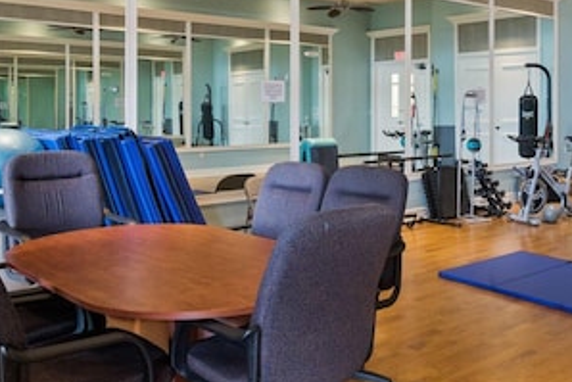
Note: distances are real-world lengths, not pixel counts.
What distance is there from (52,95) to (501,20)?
5.96m

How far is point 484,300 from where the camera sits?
4.27 metres

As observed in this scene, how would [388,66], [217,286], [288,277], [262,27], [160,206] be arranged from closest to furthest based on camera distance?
[288,277], [217,286], [160,206], [262,27], [388,66]

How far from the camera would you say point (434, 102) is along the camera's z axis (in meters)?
8.47

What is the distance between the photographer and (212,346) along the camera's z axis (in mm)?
2246

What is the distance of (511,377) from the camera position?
3.07 meters

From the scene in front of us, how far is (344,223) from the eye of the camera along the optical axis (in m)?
1.80

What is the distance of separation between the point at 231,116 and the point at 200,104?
0.35m

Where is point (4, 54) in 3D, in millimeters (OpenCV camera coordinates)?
(-2050, -1039, 4998)

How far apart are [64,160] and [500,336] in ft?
8.71

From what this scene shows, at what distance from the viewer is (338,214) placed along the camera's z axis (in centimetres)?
180

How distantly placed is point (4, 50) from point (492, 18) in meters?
5.75

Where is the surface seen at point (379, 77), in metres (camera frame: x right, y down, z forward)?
(1.14, -1.38, 7.41)

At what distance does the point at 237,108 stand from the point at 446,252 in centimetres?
244

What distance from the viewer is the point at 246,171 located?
242 inches

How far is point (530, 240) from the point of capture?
595 cm

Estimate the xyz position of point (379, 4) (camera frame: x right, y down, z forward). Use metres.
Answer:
(1.07, -2.15, 6.94)

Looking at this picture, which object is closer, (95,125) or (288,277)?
(288,277)

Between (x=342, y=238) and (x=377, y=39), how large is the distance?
19.0 ft

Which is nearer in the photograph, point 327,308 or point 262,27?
point 327,308

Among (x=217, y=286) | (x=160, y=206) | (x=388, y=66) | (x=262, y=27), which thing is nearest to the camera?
(x=217, y=286)

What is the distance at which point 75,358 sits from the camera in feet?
7.37

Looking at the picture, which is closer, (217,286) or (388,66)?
(217,286)
